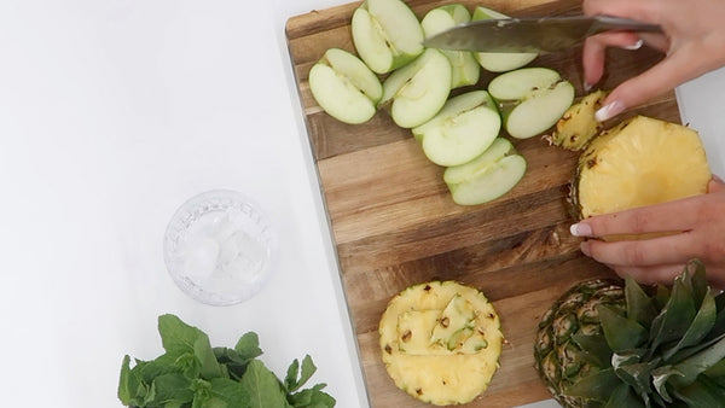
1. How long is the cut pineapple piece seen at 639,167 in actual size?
10.7 centimetres.
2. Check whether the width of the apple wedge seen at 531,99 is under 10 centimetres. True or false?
True.
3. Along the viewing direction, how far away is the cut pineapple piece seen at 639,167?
93.5 centimetres.
